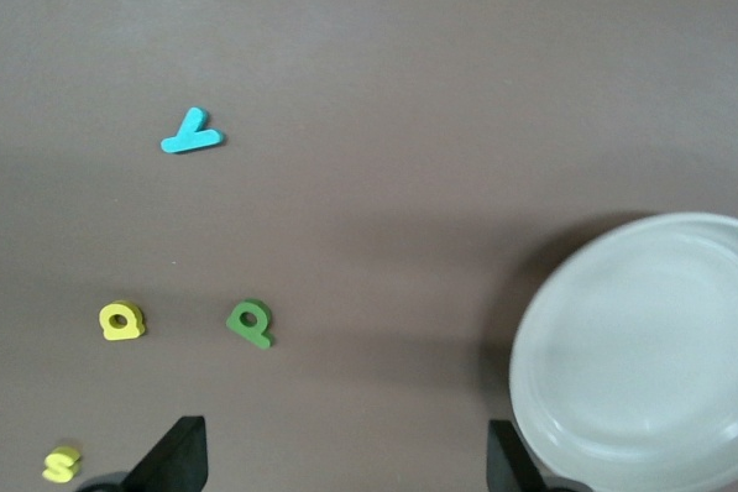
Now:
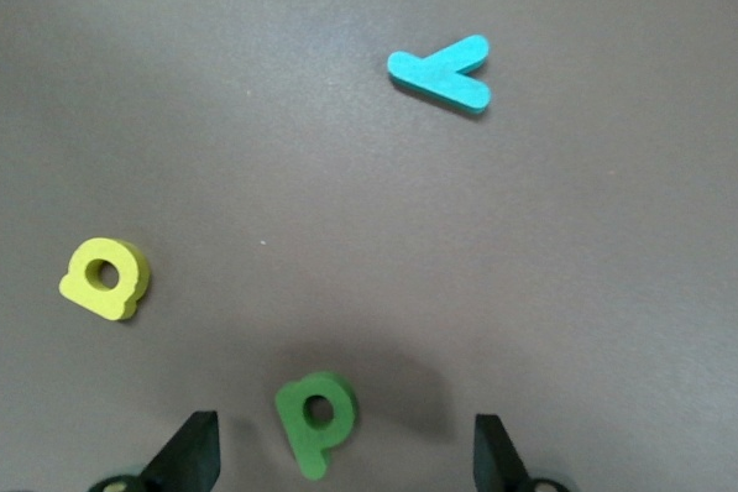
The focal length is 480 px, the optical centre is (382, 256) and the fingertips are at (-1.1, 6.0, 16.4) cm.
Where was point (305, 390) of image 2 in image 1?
[237, 313]
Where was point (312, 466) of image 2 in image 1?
[262, 343]
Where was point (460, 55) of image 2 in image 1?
[191, 122]
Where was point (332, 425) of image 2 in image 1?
[258, 321]
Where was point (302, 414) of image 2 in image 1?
[242, 324]
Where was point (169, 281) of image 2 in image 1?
[148, 305]
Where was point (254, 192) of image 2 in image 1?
[153, 243]
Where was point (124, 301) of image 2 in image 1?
[135, 326]
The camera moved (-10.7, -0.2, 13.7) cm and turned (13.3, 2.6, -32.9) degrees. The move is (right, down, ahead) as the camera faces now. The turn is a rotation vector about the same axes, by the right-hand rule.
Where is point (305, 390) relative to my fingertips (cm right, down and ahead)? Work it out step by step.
In image 1: (237, 313)
Lens distortion: small
Without the rotation = (237, 313) rotated by (-13.3, -2.6, 32.9) degrees = (168, 325)
Shift in x = 168 - 305 = -137 px
Pixels from centre = 168 - 382 = -214 px
Depth = (focal length * move right - pixels from centre * move ahead) / shift = (480 * (-10.7) - (-214) * 13.7) / (-137) = (-5136 - (-2931.8)) / (-137) = -2204.2 / (-137) = 16.1 cm
Right of the camera = (x - centre x) * depth / focal length = (305 - 382) * 16.1 / 480 = -2.6 cm
Down from the camera = (y - centre y) * depth / focal length = (390 - 256) * 16.1 / 480 = 4.5 cm
Offset = (right, down, depth) - fingertips = (-2.6, 4.5, 16.1) - (-1.1, 6.0, 16.4) = (-1.5, -1.5, -0.3) cm
Between the fingers? maybe
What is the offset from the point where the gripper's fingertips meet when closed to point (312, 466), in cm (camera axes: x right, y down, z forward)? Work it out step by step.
In image 1: (262, 343)
Lens distortion: small
Without the rotation = (262, 343) rotated by (-13.3, -2.6, 32.9) degrees = (170, 367)
Shift in x = 170 - 312 = -142 px
Pixels from centre = 170 - 382 = -212 px
Depth = (focal length * move right - pixels from centre * move ahead) / shift = (480 * (-10.7) - (-212) * 13.7) / (-142) = (-5136 - (-2904.4)) / (-142) = -2231.6 / (-142) = 15.7 cm
Right of the camera = (x - centre x) * depth / focal length = (312 - 382) * 15.7 / 480 = -2.3 cm
Down from the camera = (y - centre y) * depth / focal length = (466 - 256) * 15.7 / 480 = 6.9 cm
Offset = (right, down, depth) - fingertips = (-2.3, 6.9, 15.7) - (-1.1, 6.0, 16.4) = (-1.2, 0.9, -0.7) cm
Between the fingers? yes
